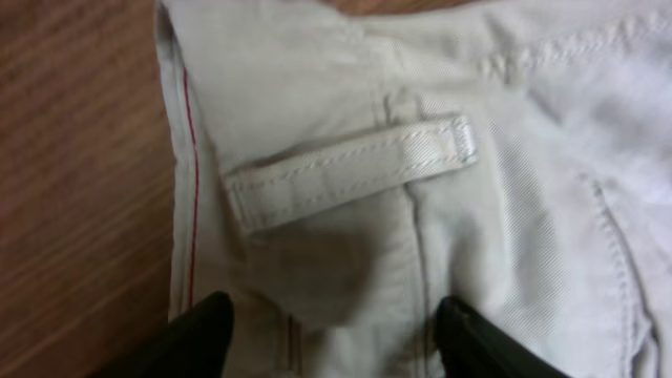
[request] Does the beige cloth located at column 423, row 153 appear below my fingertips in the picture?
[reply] No.
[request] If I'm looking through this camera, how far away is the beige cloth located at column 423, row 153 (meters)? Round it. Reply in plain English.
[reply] The depth of the beige cloth is 0.09 metres.
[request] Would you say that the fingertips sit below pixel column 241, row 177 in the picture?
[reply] Yes.
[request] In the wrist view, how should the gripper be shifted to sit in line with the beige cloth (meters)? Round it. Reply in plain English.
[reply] The sideways and vertical offset from the gripper's axis to the beige cloth is 0.02 metres to the right and 0.04 metres up.
